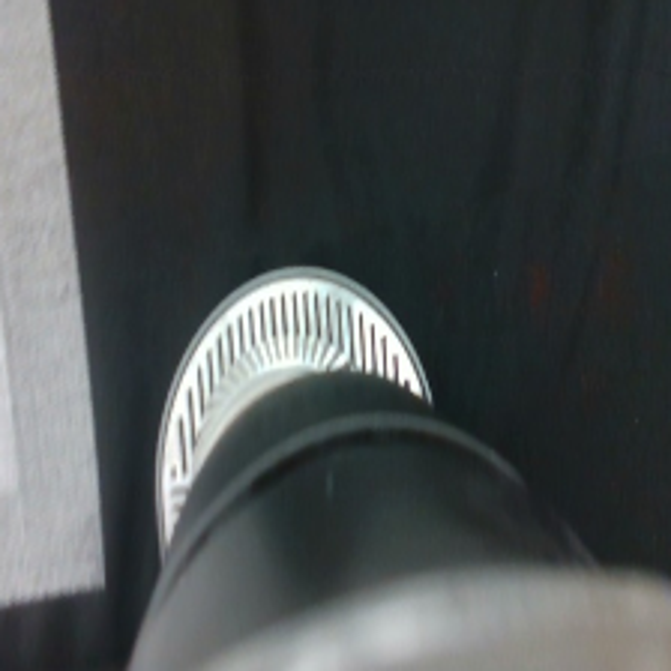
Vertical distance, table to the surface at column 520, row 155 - 0.0 in.
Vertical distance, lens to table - 15.9 in.
